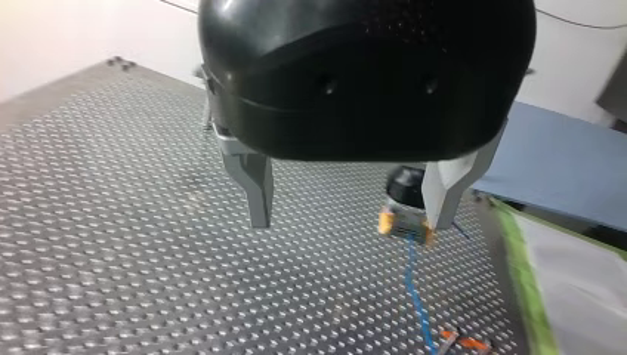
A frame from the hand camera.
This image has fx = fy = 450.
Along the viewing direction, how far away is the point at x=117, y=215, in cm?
53.2 centimeters

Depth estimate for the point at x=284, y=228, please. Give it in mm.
615 millimeters

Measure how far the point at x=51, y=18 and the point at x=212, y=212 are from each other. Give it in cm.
116.6 centimeters

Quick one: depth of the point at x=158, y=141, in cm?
70.0 centimeters

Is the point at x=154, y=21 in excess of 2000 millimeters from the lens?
No

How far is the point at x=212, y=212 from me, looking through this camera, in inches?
23.4 inches

